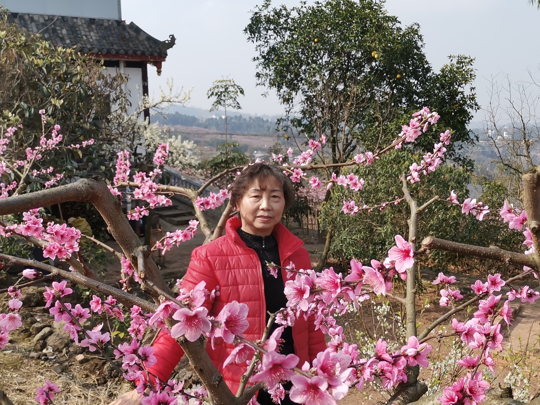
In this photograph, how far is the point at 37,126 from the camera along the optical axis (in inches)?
296

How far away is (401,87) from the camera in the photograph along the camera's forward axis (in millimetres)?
11256

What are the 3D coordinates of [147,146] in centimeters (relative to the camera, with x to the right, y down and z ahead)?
(-192, -87, 923)

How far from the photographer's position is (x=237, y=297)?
2251mm

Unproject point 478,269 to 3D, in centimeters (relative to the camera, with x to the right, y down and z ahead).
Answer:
(278, 90, 771)

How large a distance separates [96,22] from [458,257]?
342 inches

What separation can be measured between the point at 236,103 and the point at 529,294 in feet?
43.7

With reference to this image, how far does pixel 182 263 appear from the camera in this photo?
8747 millimetres

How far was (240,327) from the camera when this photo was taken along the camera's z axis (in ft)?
4.20

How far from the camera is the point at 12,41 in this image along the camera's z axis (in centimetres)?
758

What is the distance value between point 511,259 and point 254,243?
51.9 inches

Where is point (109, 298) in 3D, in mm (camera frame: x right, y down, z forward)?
(-797, 477, 2918)

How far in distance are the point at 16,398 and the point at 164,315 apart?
143 inches

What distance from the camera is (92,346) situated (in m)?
2.11

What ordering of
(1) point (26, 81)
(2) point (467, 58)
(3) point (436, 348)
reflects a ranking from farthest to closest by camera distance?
(2) point (467, 58) > (1) point (26, 81) > (3) point (436, 348)

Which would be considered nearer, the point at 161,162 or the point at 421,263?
the point at 161,162

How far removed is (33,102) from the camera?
24.3 feet

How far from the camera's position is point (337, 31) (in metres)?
11.1

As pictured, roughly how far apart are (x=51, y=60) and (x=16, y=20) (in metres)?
3.98

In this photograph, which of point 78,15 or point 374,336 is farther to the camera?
point 78,15

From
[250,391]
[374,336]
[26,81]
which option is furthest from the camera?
[26,81]

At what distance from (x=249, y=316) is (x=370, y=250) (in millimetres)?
4529

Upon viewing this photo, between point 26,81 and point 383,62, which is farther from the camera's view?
point 383,62
